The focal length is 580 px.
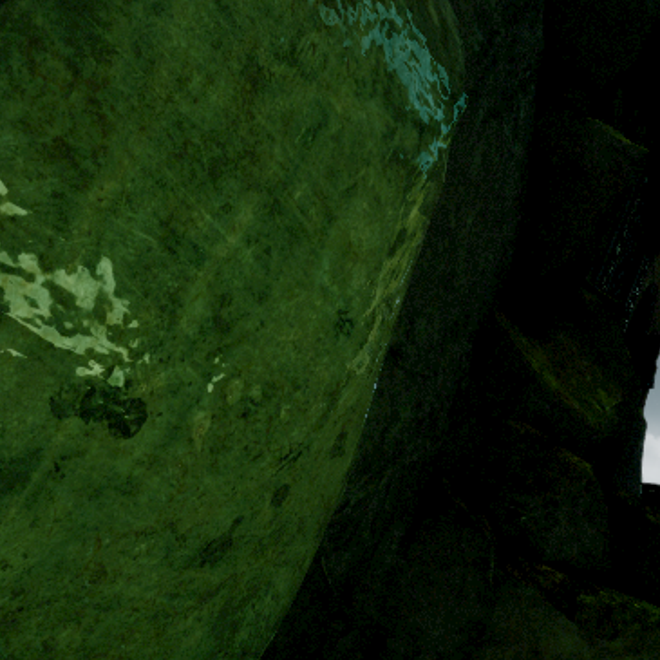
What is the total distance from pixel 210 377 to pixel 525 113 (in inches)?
178

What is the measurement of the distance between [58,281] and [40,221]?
120mm

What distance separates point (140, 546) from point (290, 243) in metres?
0.99

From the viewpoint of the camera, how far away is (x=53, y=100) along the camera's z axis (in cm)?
112

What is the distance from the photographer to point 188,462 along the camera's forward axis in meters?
1.62

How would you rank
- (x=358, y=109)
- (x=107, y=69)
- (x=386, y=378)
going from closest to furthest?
(x=107, y=69)
(x=358, y=109)
(x=386, y=378)

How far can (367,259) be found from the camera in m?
1.97

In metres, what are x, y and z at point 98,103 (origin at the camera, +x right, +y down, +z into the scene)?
(-0.47, -0.44, 1.17)

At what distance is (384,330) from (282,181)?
2.71ft

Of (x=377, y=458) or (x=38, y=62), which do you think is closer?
(x=38, y=62)

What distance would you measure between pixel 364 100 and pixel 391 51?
0.25 meters

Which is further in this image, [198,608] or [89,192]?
[198,608]

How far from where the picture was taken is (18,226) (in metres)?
1.10

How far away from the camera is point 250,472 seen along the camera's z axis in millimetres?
1825

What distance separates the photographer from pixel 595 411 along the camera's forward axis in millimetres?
6722

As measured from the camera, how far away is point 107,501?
1.44 m

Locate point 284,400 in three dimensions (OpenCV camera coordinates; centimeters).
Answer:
(-15, 23, 183)

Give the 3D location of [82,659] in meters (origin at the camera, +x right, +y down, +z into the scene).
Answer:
(-0.76, 1.01, 1.57)

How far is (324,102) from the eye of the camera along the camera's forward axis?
164cm

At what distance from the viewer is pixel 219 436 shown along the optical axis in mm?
1673

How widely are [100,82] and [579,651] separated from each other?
15.3ft

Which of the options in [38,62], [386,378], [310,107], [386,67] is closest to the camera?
[38,62]
